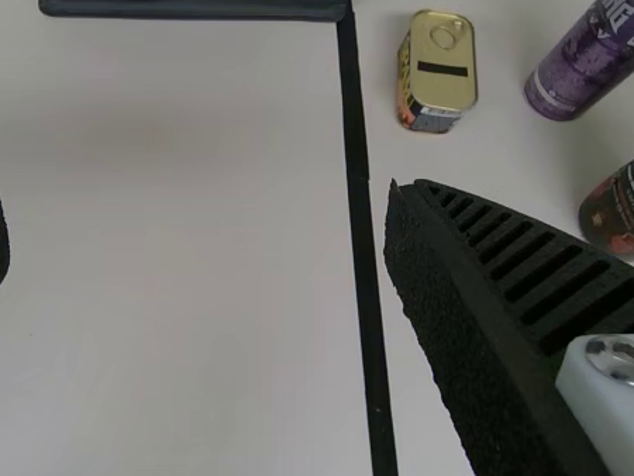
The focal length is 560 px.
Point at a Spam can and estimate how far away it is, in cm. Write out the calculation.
Location: (437, 55)
Endpoints: (437, 11), (437, 133)
Apparent size = 133 − 11 = 122 px
Actual size ≈ 10.9 cm
Depth = focal length × actual size ÷ apparent size = 560 × 10.9 ÷ 122 = 50.0 cm
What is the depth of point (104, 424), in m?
0.387
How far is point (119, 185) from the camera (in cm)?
46.3
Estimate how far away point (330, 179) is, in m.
0.469
